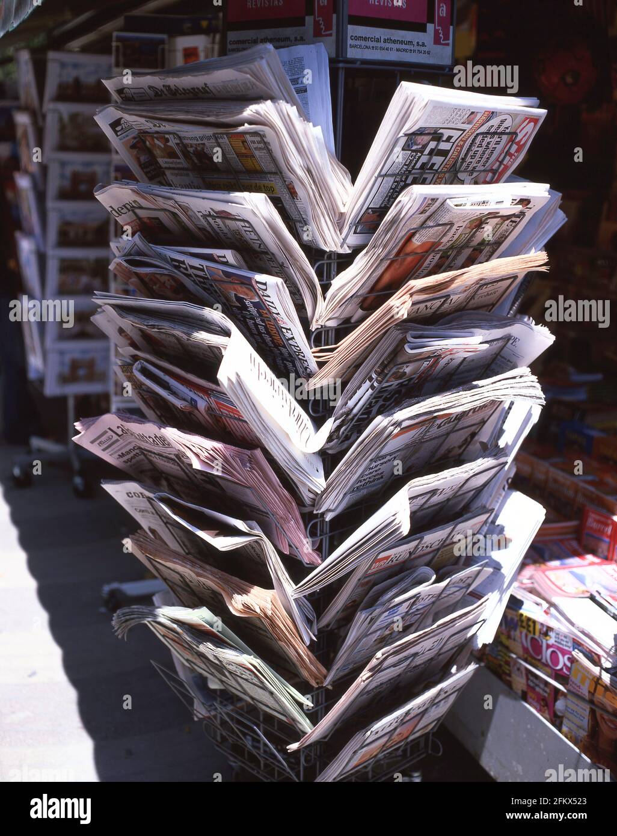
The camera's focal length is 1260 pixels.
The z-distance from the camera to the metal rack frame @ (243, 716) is 2.18 m.
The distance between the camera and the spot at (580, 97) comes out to 2.77 m.
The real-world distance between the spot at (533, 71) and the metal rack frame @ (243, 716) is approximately 1.54 m.
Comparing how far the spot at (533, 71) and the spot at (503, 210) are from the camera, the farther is the spot at (533, 71).
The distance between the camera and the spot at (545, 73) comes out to 2.77 m.
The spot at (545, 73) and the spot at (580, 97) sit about 0.09 m from each other.
